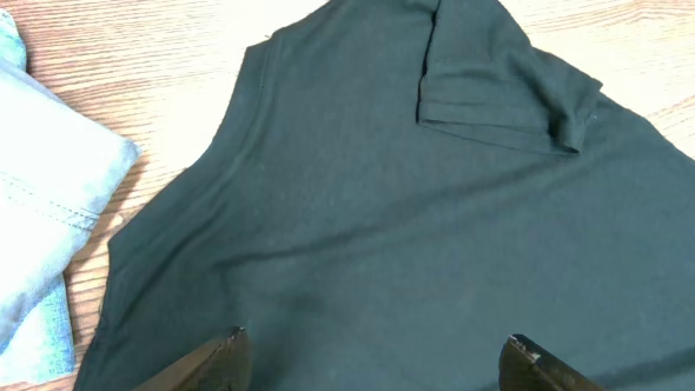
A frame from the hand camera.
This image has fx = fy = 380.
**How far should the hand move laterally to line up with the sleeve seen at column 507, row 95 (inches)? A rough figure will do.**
Right 4 inches.

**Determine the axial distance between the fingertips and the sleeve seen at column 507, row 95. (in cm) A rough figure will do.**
Roughly 27 centimetres.

